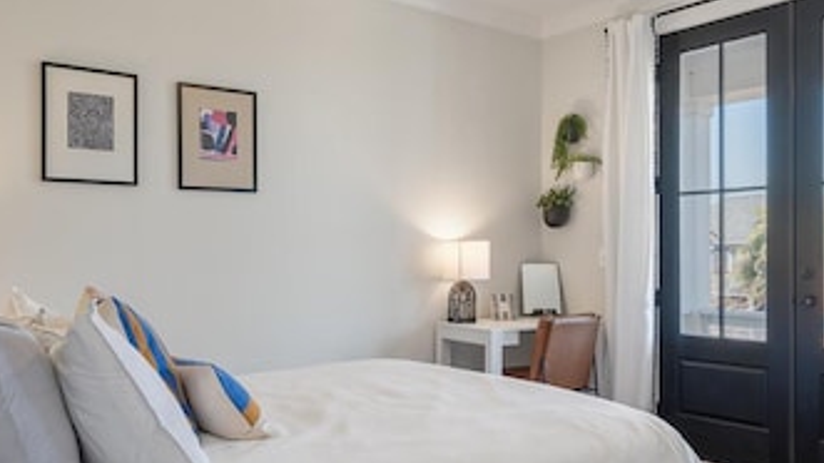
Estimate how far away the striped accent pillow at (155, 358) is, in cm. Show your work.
Endpoints: (98, 302), (190, 411)
Actual size ≈ 34.9 cm
Size in pixels = sqrt((190 - 98)^2 + (411 - 302)^2) = 143 px
Focal length ≈ 750 px
Distance from the camera = focal length * actual size / size in pixels = 750 * 34.9 / 143 = 183.0 cm
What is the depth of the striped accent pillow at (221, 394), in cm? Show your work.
Endpoints: (175, 359), (268, 433)
Actual size ≈ 29.5 cm
Size in pixels = sqrt((268 - 175)^2 + (433 - 359)^2) = 119 px
Distance from the camera = focal length * actual size / size in pixels = 750 * 29.5 / 119 = 185.9 cm
